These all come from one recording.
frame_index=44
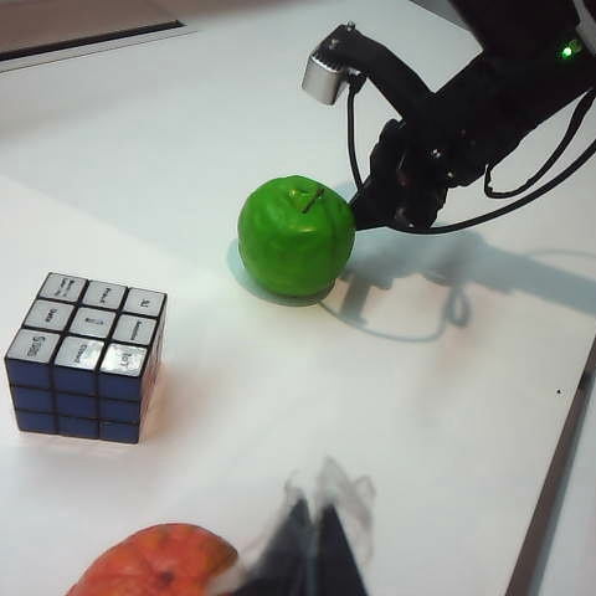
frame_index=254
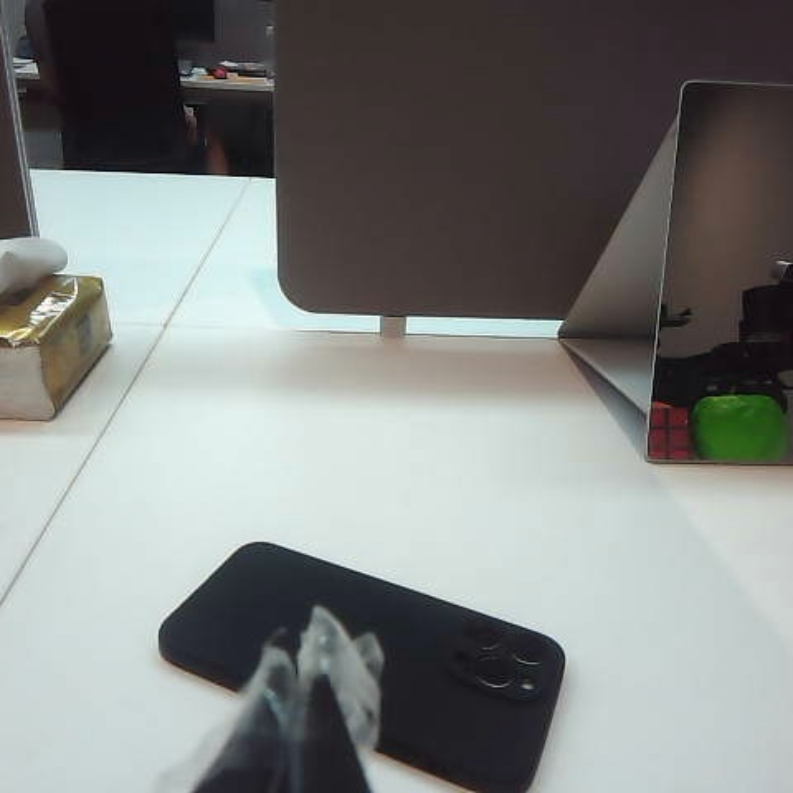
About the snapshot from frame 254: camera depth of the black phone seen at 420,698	293 mm.
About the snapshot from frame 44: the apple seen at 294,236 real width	78 mm.
